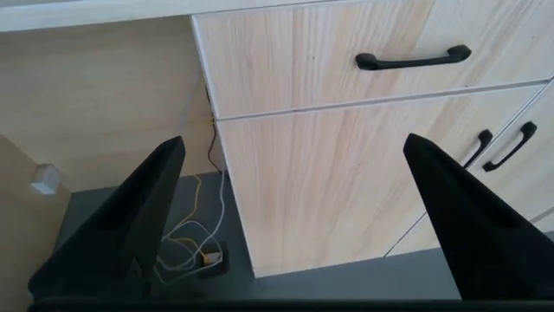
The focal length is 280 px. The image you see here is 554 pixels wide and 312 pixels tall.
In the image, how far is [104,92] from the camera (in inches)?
32.77

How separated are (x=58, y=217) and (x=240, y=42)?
48.49 inches

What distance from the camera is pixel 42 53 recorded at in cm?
71.1

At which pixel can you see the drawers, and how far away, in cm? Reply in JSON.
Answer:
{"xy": [372, 95], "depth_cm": 39.0}

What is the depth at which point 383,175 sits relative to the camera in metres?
0.554

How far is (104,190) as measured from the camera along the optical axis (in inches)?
46.63

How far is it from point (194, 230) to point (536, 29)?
43.04 inches

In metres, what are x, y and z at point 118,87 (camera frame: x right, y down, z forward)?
(-0.465, -0.202, 0.830)

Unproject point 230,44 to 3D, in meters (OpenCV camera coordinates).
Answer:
(-0.043, -0.108, 0.273)

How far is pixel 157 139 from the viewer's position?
102.7cm

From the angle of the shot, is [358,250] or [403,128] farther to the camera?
[358,250]

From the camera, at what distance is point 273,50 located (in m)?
0.290

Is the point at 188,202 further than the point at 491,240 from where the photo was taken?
Yes

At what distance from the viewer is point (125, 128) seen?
95.9cm

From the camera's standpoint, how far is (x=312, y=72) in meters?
0.330

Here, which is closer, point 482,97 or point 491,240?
point 491,240

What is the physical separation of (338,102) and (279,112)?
0.083 m

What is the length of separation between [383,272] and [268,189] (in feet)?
2.304
